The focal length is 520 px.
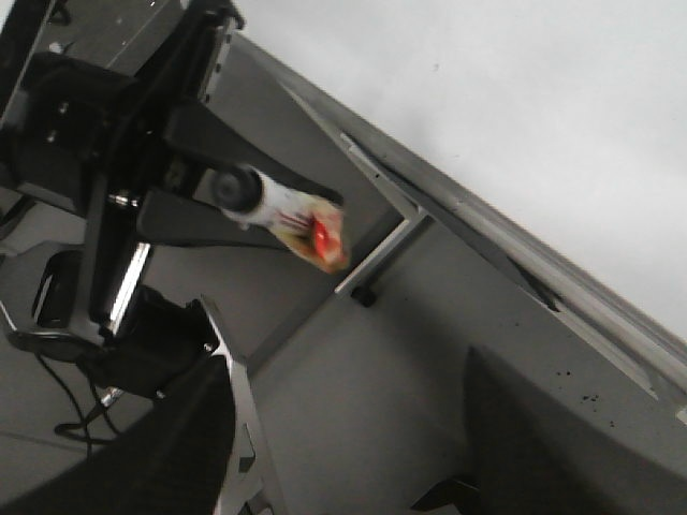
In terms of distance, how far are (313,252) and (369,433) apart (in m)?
1.161

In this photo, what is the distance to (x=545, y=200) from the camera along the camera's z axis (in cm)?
26.7

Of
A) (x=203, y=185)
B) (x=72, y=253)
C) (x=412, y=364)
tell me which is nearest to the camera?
(x=203, y=185)

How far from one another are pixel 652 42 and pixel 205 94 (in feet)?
0.584

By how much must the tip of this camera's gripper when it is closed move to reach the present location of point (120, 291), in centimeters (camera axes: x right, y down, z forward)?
(-9.5, -1.3, 10.2)

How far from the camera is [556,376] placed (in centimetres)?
106.9

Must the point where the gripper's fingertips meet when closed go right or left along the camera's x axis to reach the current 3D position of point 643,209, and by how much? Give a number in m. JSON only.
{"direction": "right", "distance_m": 0.122}

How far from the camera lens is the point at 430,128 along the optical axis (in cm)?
33.9

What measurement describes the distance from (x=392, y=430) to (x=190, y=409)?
1217 mm

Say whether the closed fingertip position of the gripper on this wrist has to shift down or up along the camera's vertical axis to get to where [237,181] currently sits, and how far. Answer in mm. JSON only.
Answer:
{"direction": "up", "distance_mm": 50}

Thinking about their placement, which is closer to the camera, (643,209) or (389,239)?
(643,209)

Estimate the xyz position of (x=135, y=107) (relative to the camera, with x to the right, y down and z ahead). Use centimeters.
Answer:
(-8.2, -5.4, 20.5)

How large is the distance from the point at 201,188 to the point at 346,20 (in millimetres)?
224

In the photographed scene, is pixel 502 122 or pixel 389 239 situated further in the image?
pixel 389 239

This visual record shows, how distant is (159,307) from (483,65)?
342mm

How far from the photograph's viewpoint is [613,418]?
0.973 m

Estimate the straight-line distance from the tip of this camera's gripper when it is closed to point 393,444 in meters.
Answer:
1.178

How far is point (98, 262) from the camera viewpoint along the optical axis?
0.211 metres

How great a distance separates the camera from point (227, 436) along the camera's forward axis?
0.342 ft

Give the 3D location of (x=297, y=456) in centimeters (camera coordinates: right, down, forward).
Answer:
(-12.6, 53.1, 133.5)

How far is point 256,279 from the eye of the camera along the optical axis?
1308 millimetres

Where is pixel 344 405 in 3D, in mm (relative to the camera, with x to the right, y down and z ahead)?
(-10, 401, 1331)

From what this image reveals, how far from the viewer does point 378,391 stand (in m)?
1.295

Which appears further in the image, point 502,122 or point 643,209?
point 502,122

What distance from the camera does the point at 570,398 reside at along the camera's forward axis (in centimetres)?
103.4

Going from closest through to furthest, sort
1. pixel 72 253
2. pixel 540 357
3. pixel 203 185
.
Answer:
pixel 203 185, pixel 72 253, pixel 540 357

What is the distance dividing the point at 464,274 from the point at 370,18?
0.996 metres
